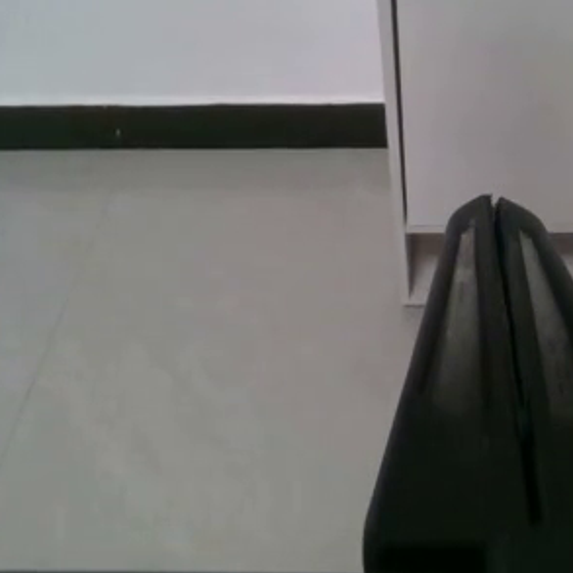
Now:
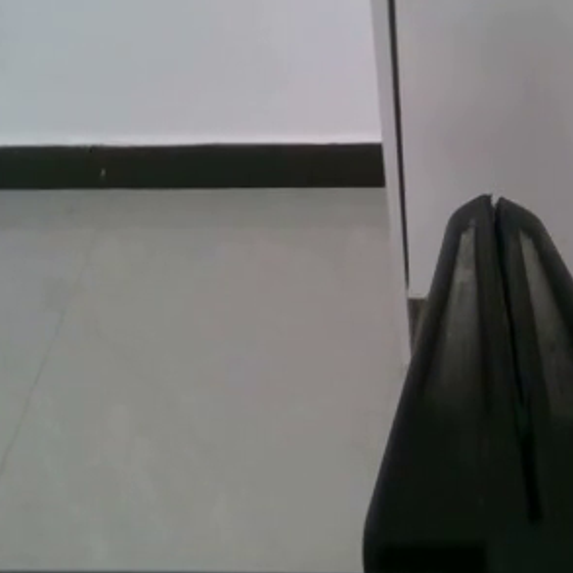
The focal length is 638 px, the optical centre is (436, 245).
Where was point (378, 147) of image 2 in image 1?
[379, 110]
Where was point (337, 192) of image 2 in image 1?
[339, 152]
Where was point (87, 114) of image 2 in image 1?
[103, 75]
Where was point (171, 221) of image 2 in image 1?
[182, 178]
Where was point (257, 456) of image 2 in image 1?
[266, 386]
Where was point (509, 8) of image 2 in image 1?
out of view
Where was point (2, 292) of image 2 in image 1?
[24, 242]
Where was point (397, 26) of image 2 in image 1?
out of view
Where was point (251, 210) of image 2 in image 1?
[257, 168]
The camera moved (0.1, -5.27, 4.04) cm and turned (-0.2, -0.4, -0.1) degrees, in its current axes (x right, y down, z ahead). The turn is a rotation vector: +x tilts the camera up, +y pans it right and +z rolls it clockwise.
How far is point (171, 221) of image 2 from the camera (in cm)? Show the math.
Match in image 1: (182, 178)
Lens distortion: small
Corrected for the turn = (182, 178) rotated by (0.2, 0.4, 0.1) degrees = (187, 175)
Parallax in y = 175 - 221 = -46 px
Pixels from centre = 175 - 245 = -70 px
Depth = (focal length * move down - pixels from centre * move ahead) / parallax = (638 * (-5.27) - (-70) * 4.04) / (-46) = (-3362.26 - (-282.8)) / (-46) = -3079.46 / (-46) = 66.9 cm
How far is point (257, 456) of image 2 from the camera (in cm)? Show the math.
Match in image 1: (266, 386)
Lens distortion: small
Corrected for the turn = (266, 386) rotated by (0.2, 0.4, 0.1) degrees = (271, 383)
Parallax in y = 383 - 456 = -73 px
Pixels from centre = 383 - 245 = 138 px
Depth = (focal length * move down - pixels from centre * move ahead) / parallax = (638 * (-5.27) - 138 * 4.04) / (-73) = (-3362.26 - 557.52) / (-73) = -3919.78 / (-73) = 53.7 cm
